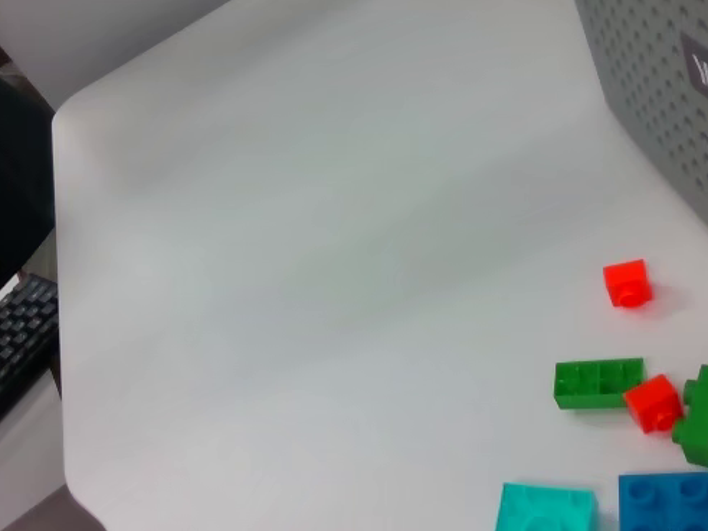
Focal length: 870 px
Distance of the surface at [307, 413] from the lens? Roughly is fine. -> approx. 39 cm
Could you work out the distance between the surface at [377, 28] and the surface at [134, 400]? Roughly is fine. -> approx. 30 cm
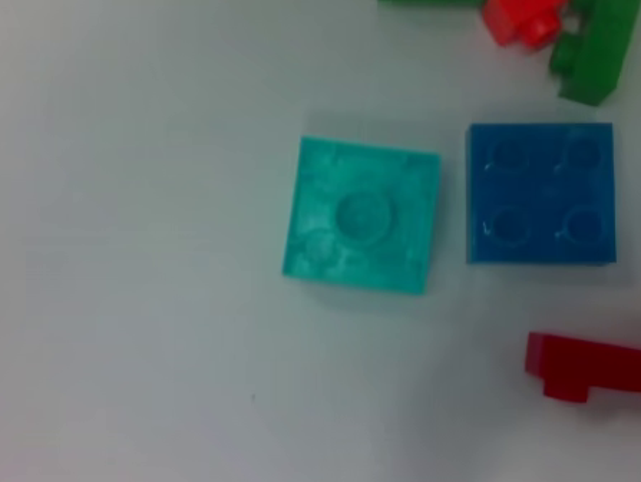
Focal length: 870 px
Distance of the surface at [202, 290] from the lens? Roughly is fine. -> approx. 20 cm
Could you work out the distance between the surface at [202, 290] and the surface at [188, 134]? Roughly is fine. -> approx. 4 cm
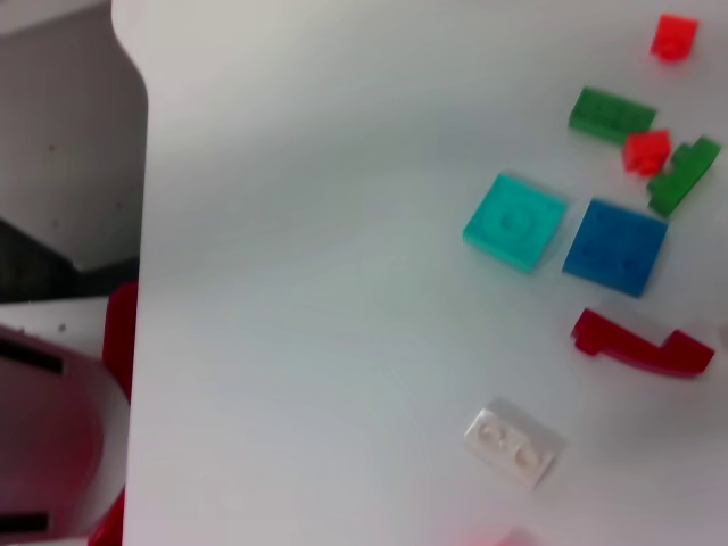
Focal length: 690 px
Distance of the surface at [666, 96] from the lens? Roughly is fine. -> approx. 30 cm
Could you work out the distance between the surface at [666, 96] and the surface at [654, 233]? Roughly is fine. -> approx. 7 cm
